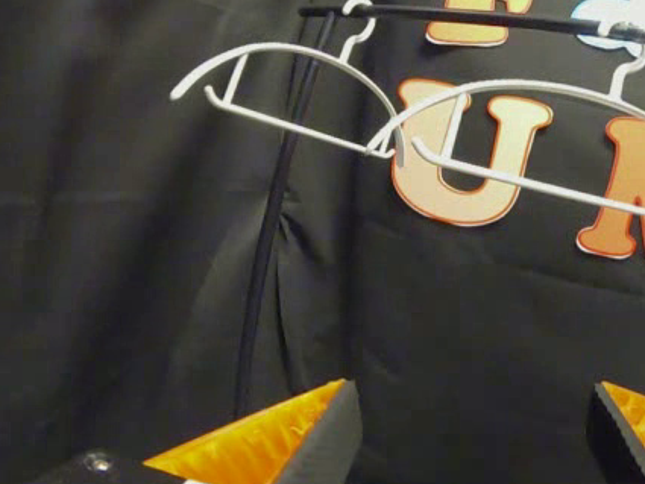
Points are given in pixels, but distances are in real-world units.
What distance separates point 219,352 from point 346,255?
38.5cm

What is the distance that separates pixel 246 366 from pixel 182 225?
0.359 metres

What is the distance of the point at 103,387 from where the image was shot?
0.761 meters

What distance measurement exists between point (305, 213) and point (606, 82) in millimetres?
709

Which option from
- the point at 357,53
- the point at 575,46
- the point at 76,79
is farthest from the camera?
the point at 357,53

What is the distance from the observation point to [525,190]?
85.4cm

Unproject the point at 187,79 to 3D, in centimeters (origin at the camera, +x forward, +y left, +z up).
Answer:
(39.7, 12.7, 15.1)

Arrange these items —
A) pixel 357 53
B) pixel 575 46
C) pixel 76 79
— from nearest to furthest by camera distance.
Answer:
1. pixel 76 79
2. pixel 575 46
3. pixel 357 53

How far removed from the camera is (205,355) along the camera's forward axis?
969 millimetres

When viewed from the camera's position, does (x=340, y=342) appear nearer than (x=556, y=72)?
No

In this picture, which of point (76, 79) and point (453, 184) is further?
point (453, 184)

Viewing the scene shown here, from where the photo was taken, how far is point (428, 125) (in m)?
0.930

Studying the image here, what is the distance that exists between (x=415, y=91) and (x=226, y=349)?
72.9 cm

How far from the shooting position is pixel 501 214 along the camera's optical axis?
0.887 metres

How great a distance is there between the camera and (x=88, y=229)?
69.4 cm

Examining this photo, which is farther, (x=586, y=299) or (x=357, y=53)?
(x=357, y=53)

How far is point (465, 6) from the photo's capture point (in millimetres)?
875

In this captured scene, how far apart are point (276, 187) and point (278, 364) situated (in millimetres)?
677

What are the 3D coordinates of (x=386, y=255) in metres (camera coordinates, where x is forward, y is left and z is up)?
(1.039, -0.135, -0.034)

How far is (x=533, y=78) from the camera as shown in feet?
2.685

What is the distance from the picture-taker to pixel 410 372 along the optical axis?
1050mm

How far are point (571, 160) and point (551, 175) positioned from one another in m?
0.051

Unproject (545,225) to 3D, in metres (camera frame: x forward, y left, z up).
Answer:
(0.848, -0.418, 0.028)
